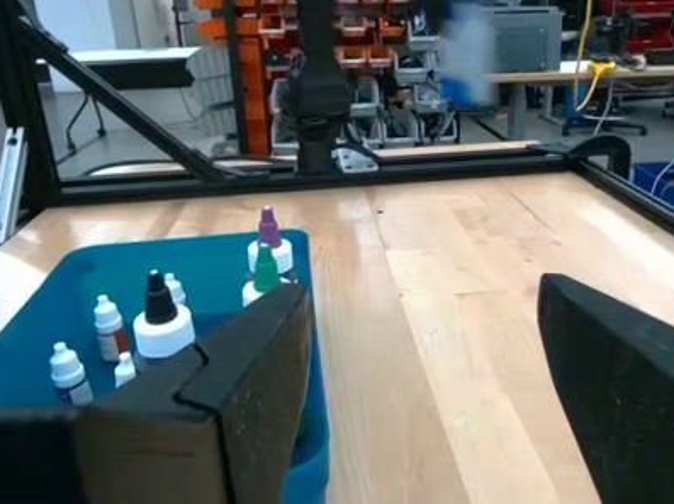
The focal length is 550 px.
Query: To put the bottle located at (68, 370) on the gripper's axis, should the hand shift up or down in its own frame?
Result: In the gripper's own frame, the vertical direction toward the bottle located at (68, 370) is down.
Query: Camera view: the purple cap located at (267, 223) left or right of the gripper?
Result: Left, judging by the image.
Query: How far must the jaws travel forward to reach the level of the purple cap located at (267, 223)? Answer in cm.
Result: 21.6 cm in the pointing direction.
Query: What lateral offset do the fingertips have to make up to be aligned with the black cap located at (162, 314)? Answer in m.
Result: Around 0.112 m left.
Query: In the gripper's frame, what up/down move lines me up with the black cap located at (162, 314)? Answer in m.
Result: The TCP, moving up or down in the tool frame to center on the black cap located at (162, 314), needs to go 0.087 m down.
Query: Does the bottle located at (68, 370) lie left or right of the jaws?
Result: Hmm, left.
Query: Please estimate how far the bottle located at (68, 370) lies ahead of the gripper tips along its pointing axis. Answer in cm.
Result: Roughly 17.8 cm ahead of the tips.
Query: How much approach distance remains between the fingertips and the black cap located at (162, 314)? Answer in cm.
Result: I'd say 13.1 cm.
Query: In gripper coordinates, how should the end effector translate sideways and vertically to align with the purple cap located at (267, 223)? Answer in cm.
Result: Move the gripper 7.6 cm left and 7.6 cm down.
